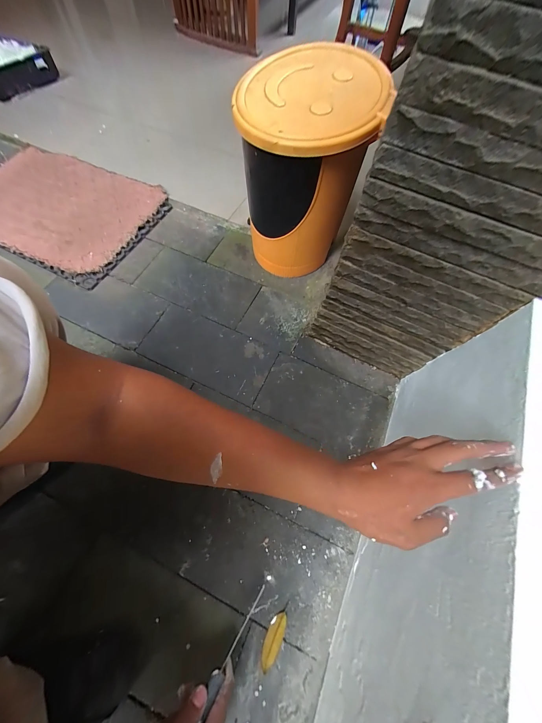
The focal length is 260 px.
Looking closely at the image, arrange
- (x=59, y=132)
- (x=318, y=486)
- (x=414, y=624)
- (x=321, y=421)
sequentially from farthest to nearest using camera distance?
1. (x=59, y=132)
2. (x=321, y=421)
3. (x=414, y=624)
4. (x=318, y=486)

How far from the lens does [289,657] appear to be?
0.41 metres

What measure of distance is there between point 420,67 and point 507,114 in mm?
80

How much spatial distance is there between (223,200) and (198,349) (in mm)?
884

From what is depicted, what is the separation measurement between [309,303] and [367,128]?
1.146ft

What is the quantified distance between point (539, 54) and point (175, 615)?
758 mm

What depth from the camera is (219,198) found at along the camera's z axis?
1.16 metres

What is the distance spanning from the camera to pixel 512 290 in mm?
322

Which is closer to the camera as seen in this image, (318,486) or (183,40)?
(318,486)

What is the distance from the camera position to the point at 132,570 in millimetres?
455

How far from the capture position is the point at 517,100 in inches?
7.99

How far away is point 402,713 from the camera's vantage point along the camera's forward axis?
0.25 meters

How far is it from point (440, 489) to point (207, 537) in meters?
0.41

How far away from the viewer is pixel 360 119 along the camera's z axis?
399mm

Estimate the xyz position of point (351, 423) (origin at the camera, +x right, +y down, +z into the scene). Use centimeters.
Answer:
(17.0, 13.2, 55.7)

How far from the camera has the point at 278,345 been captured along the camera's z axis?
625mm

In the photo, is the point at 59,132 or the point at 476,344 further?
the point at 59,132

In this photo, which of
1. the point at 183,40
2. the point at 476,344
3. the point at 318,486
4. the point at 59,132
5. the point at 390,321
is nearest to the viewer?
the point at 318,486

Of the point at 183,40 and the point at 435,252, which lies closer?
the point at 435,252

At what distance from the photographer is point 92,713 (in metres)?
0.35

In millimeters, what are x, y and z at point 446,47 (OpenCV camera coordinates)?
(133, -239, 199)

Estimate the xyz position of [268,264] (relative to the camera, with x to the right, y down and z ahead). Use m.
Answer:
(-0.006, -0.252, 0.684)

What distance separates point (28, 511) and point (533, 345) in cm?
80.9
